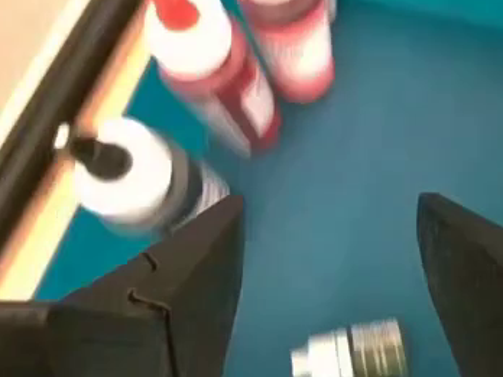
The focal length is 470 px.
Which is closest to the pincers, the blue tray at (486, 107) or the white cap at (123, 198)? white cap
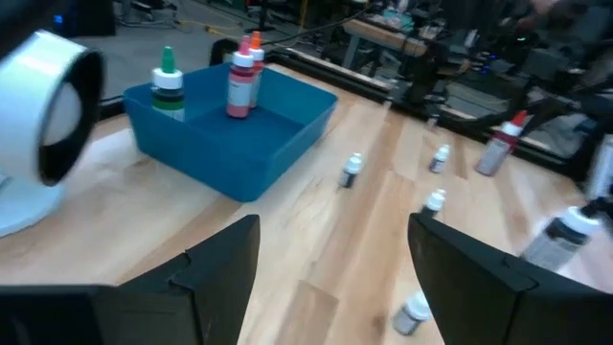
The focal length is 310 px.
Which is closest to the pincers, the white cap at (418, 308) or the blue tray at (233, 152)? white cap
